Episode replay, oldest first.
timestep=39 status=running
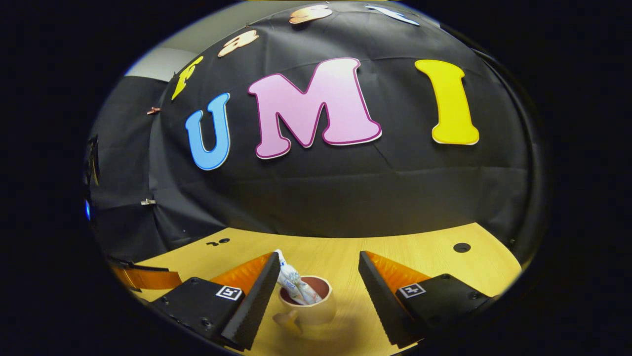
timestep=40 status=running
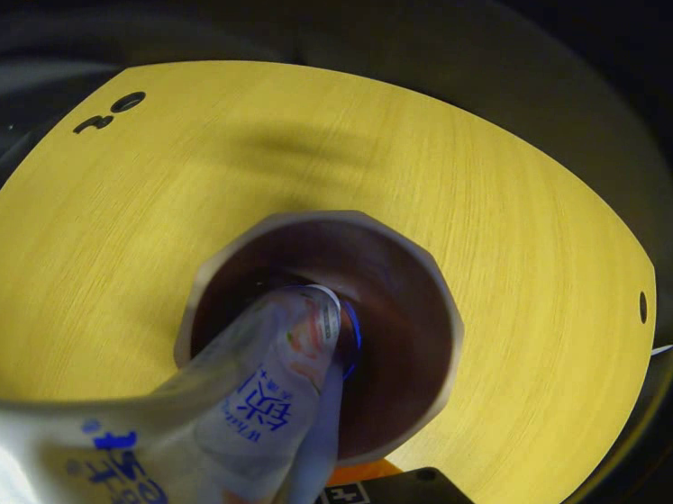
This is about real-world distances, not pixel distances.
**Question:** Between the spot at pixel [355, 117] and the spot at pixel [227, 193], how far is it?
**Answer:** 16.1 centimetres

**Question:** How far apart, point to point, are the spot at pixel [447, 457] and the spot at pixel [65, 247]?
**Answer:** 38.6 centimetres

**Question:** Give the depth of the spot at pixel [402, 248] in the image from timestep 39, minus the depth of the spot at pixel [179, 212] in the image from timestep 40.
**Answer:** 12.7 centimetres

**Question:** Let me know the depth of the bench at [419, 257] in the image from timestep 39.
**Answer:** 27.3 centimetres

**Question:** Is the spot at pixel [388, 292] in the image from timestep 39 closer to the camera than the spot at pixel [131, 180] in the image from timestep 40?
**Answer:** Yes

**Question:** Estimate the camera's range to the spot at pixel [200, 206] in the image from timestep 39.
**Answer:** 64.8 centimetres

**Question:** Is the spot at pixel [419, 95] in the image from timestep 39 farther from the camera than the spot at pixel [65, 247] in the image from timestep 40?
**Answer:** Yes

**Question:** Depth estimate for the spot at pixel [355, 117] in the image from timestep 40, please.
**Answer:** 27.1 centimetres

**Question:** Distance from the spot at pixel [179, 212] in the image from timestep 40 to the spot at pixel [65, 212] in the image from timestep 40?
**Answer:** 14.0 centimetres

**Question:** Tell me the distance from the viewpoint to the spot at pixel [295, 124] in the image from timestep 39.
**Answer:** 38.3 centimetres

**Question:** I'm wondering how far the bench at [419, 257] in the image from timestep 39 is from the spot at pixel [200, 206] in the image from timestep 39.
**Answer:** 91.7 centimetres

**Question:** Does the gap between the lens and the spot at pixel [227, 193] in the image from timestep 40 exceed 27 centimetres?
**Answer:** No

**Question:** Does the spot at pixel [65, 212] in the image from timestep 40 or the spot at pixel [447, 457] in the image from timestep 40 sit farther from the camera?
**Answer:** The spot at pixel [65, 212] in the image from timestep 40

